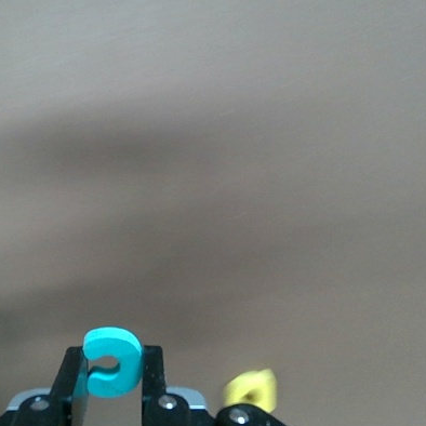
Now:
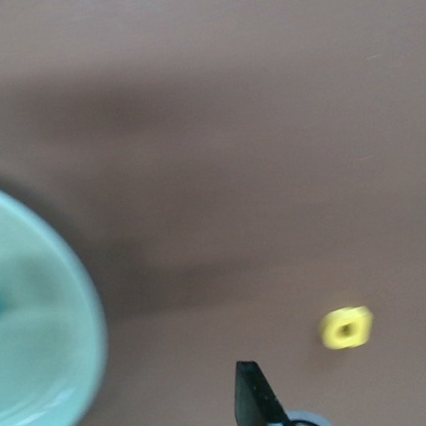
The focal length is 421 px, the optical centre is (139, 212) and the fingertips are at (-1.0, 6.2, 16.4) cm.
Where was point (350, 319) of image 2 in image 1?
[254, 385]
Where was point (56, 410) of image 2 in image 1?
out of view
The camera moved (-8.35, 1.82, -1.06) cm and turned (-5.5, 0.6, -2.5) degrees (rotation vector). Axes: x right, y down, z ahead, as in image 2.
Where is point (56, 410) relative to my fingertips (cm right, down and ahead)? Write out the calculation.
Same point in image 1: out of view, so can't triangulate
Depth by eye ≈ 24.0 cm
Right of the camera = (x − centre x) × depth ÷ focal length = (56 − 139) × 24.0 ÷ 421 = -4.7 cm
Down from the camera = (y − centre y) × depth ÷ focal length = (410 − 212) × 24.0 ÷ 421 = 11.3 cm
From the fingertips = (right, down, depth) − fingertips = (-4.7, 11.3, 24.0) − (-1.0, 6.2, 16.4) = (-3.7, 5.1, 7.6) cm
Would the fingertips close on that exact spot? no
